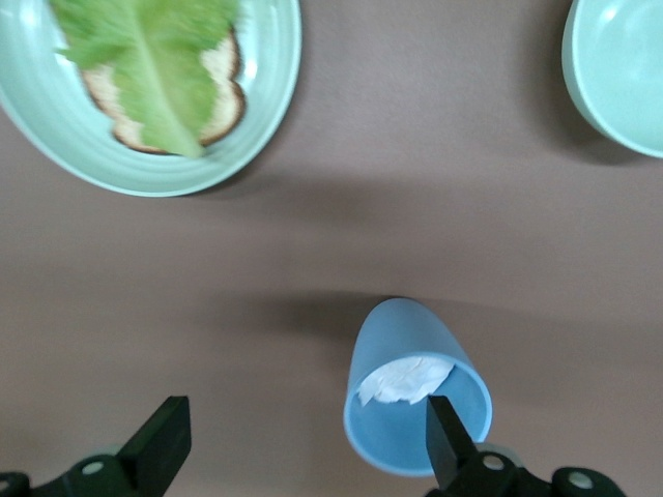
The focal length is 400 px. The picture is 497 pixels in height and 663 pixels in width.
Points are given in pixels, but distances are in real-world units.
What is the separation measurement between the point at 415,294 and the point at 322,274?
0.072 m

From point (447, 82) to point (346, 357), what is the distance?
21.3 centimetres

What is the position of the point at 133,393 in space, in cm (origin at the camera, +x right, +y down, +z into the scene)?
(-17.2, 12.0, 34.0)

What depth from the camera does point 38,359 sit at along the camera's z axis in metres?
0.336

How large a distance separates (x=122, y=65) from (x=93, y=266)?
0.154m

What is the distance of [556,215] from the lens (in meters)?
0.281

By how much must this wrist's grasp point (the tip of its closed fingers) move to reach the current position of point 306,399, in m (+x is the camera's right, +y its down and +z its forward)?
(-0.013, 0.059, 0.168)

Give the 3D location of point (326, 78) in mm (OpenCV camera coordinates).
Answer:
(-5, -116, 264)

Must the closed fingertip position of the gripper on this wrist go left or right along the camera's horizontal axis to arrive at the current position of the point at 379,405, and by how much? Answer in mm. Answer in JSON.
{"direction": "right", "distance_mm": 41}

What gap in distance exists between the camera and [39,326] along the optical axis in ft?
1.072

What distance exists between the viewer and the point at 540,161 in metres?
0.271

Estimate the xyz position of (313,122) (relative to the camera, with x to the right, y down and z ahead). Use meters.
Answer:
(-0.015, -0.089, 0.272)

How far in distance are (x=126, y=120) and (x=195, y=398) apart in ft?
0.735

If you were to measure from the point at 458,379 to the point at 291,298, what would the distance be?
13.2cm

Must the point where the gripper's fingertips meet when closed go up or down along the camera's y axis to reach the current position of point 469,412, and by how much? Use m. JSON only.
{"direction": "down", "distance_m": 0.033}

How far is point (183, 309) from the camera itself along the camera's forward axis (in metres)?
0.315

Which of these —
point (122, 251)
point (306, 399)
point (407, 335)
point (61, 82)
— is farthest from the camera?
point (306, 399)

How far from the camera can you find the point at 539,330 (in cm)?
30.5

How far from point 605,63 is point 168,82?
0.858 ft

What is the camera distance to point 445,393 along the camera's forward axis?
272mm

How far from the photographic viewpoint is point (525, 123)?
26.5 cm

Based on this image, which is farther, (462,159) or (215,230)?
(215,230)

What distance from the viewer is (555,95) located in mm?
260

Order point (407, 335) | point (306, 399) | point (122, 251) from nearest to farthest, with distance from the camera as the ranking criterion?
1. point (407, 335)
2. point (122, 251)
3. point (306, 399)

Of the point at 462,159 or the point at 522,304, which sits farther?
the point at 522,304

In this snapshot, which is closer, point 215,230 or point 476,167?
point 476,167

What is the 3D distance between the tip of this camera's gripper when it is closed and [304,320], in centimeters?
14.9
